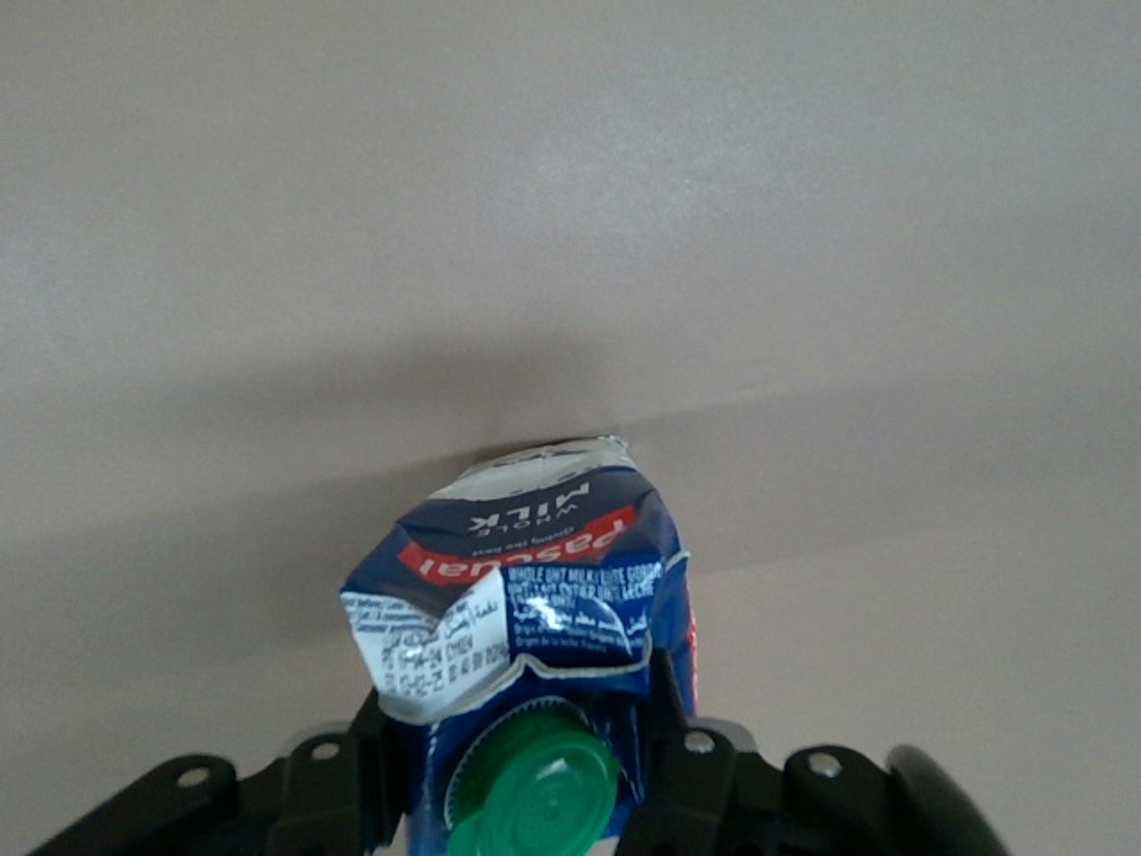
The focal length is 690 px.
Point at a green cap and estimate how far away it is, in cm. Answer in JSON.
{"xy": [532, 792], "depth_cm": 12.4}
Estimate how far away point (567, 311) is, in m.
0.307
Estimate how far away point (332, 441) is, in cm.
31.6
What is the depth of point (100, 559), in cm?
32.4
